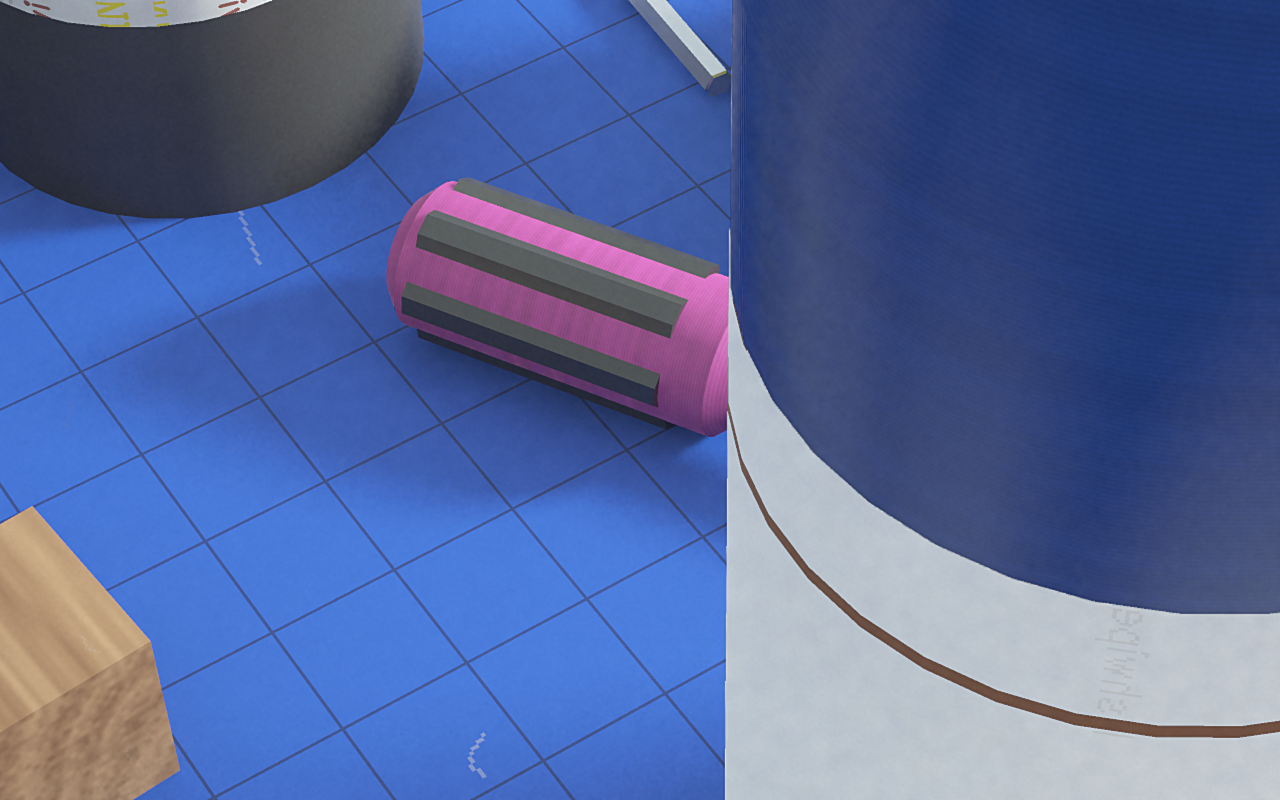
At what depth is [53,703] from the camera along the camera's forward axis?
0.379 m

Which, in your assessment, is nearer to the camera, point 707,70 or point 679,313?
point 679,313

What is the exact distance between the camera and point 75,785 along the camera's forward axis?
0.392 meters

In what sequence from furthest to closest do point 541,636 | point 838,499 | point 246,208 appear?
1. point 246,208
2. point 541,636
3. point 838,499

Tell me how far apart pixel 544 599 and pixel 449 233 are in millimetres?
56

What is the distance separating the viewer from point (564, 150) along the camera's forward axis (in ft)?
1.586

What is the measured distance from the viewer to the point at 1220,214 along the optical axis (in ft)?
0.669

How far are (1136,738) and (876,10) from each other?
0.225 ft

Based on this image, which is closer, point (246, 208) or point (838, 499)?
point (838, 499)

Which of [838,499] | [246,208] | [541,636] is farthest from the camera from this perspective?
[246,208]

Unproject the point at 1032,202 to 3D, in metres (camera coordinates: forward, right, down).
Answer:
(0.208, 0.027, -0.014)

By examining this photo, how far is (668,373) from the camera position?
1.406 feet

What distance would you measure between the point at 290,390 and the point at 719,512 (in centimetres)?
6.8

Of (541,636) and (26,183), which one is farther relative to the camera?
(26,183)

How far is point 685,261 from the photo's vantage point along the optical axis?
435mm

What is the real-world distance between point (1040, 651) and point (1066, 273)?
4.3cm

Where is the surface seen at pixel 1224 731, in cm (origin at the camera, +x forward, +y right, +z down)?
(24.4, 4.7, 2.7)

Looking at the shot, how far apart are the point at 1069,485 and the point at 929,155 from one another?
30 mm

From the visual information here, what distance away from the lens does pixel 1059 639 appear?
0.239 metres

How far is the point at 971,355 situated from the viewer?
220 mm

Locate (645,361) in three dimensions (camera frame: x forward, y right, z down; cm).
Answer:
(42.9, 0.1, -0.5)

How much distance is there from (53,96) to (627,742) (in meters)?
0.137

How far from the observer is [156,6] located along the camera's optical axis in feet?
1.450
